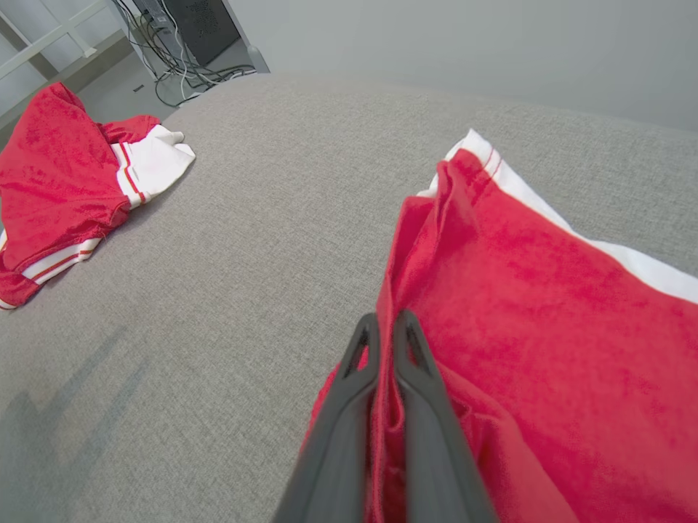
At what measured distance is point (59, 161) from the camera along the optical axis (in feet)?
1.25

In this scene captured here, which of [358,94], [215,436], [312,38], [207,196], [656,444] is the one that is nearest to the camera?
[656,444]

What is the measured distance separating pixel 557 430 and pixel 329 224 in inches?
7.02

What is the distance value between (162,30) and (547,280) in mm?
1732

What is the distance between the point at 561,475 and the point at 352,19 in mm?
756

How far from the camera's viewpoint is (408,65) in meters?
0.66

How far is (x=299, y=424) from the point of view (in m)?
0.17

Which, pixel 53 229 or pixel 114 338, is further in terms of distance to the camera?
pixel 53 229

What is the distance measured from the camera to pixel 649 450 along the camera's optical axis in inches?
4.20

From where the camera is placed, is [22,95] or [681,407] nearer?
[681,407]

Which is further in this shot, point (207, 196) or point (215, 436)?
point (207, 196)

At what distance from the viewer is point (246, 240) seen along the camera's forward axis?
0.872 feet

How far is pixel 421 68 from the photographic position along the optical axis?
0.64 meters

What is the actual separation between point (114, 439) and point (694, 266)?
12.65 inches

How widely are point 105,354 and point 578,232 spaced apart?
30.6 centimetres

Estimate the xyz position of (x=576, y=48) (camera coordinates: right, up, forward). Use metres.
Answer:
(0.295, 0.278, 0.452)

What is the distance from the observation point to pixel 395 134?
29.7 centimetres

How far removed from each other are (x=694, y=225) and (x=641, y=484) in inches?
5.47

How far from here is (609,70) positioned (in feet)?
1.45

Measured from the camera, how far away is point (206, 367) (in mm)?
211

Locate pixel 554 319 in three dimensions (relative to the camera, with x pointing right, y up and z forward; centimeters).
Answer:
(8.6, -2.4, 14.2)

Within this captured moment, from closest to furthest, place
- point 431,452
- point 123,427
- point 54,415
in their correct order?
point 431,452, point 123,427, point 54,415

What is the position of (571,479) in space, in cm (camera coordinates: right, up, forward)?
(7.6, -7.5, 11.0)
